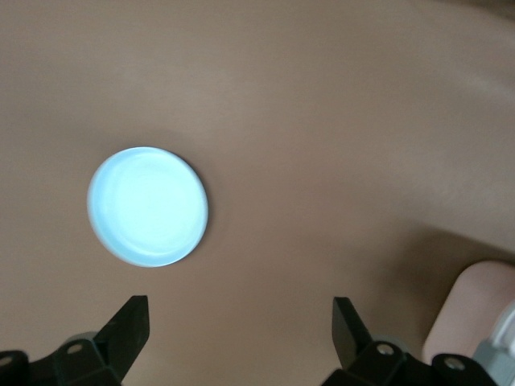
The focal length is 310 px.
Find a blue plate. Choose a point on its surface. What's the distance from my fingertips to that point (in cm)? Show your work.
Where the fingertips would meet: pixel (240, 314), depth ≈ 16.4 cm
Blue plate: pixel (147, 200), depth ≈ 48.3 cm
Ahead = object depth - fingertip depth = 48.3 - 16.4 = 31.9 cm
Right of the fingertips ≈ -16.4 cm
Down from the fingertips ≈ -5.6 cm
Distance = √(ahead² + right² + down²) = √(31.9² + (-16.4)² + (-5.6)²) = 36.3 cm
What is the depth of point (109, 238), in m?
0.494
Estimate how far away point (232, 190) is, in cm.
47.1
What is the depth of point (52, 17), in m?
0.456
